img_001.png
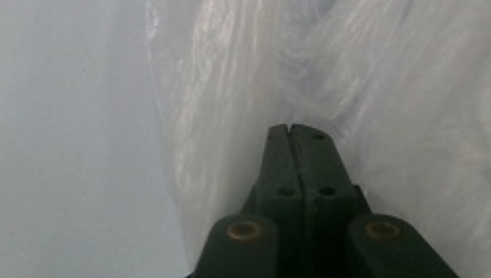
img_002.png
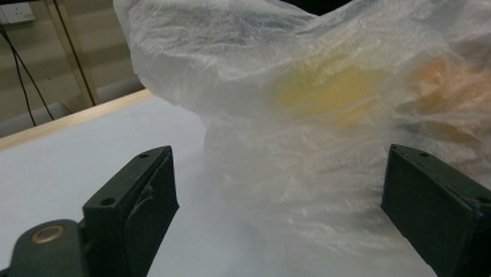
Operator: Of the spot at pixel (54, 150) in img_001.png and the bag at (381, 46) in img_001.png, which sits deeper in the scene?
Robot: the spot at pixel (54, 150) in img_001.png
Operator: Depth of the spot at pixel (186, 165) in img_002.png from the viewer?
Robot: 302 millimeters
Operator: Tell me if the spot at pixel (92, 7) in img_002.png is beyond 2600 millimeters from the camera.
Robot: no
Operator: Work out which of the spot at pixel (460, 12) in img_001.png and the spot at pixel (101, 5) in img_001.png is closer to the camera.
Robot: the spot at pixel (460, 12) in img_001.png
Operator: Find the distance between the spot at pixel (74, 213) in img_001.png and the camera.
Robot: 128 millimeters
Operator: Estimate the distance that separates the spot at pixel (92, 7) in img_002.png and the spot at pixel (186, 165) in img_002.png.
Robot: 1343 millimeters
